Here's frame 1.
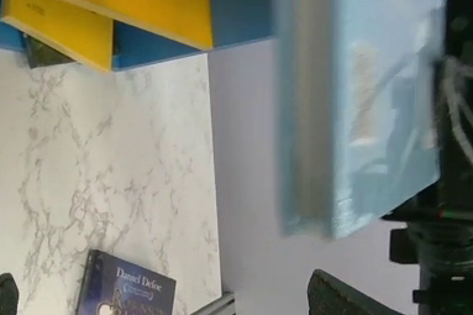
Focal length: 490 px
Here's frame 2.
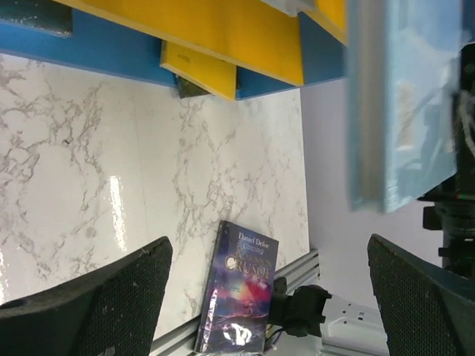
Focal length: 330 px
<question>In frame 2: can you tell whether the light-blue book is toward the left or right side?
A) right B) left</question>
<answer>A)</answer>
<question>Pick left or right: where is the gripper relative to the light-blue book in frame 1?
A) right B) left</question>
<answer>B)</answer>
